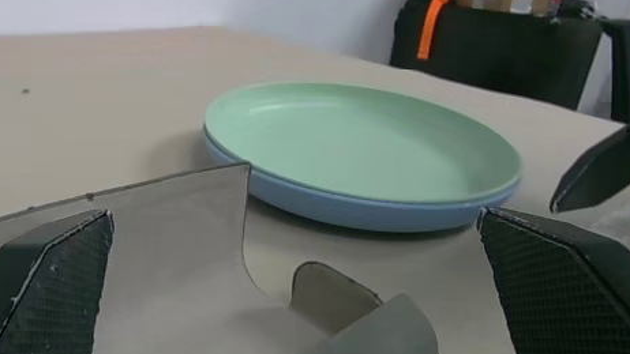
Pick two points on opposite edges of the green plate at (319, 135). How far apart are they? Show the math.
Actual size ≈ 19.2 cm
Edge pixels: (206, 117), (520, 169)
Apparent size = √((520 − 206)² + (169 − 117)²) = 318 px
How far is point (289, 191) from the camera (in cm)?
26.7
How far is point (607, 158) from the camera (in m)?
0.250
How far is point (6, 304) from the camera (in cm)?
6.5
